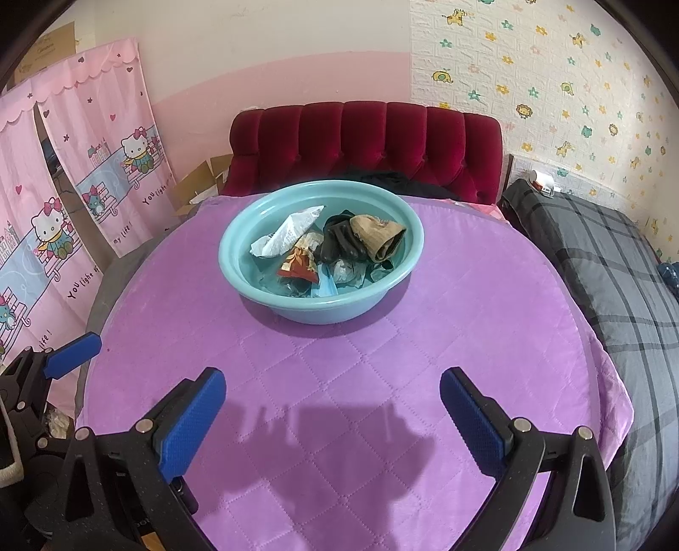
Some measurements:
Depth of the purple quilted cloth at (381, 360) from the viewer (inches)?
12 inches
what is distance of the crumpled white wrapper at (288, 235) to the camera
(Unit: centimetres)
37 centimetres
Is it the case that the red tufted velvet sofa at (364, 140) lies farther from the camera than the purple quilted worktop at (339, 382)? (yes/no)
yes
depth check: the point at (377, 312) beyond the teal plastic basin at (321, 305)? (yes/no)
yes
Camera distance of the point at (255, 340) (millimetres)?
334 millimetres
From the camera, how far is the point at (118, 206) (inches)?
35 inches
